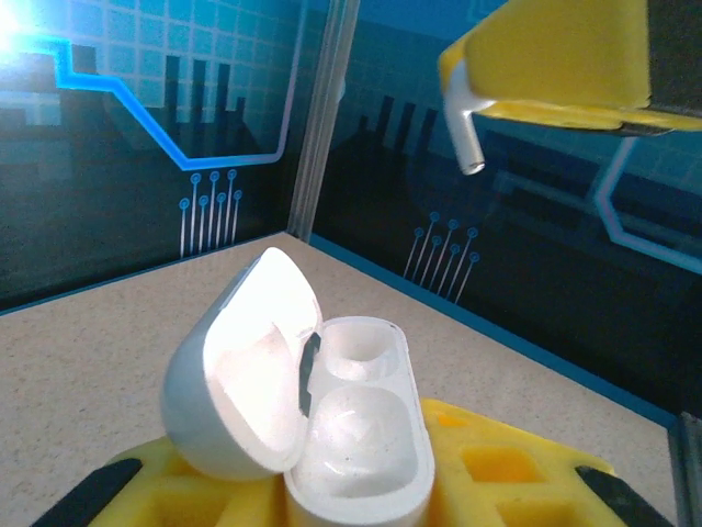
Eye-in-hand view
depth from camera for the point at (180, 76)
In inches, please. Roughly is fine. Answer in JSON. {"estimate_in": 22}
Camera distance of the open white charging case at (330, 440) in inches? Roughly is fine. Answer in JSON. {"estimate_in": 2}
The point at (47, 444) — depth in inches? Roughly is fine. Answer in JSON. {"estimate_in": 14}
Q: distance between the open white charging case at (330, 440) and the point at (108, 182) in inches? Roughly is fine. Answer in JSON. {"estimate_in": 23}
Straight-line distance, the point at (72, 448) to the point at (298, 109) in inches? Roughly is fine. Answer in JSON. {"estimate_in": 25}
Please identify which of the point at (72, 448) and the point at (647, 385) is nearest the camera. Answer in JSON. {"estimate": "point at (72, 448)"}
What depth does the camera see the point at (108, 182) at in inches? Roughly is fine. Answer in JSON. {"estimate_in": 22}
